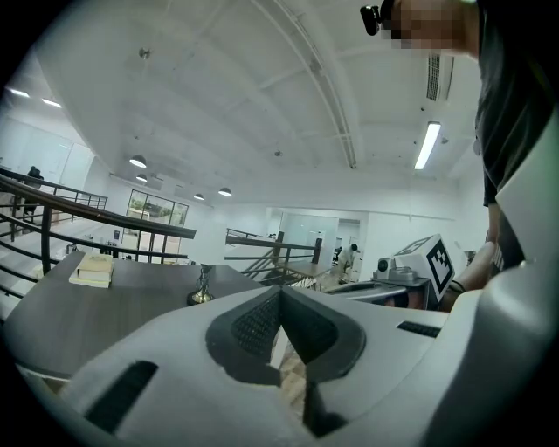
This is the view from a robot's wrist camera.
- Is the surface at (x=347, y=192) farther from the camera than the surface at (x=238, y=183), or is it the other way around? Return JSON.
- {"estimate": "surface at (x=238, y=183)"}
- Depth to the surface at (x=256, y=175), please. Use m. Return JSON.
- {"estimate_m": 5.58}
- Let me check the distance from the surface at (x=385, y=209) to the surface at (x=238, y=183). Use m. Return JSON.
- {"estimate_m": 5.97}
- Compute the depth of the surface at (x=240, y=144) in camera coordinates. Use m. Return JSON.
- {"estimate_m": 3.82}
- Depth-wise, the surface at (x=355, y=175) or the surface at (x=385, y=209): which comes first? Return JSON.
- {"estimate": "surface at (x=385, y=209)"}
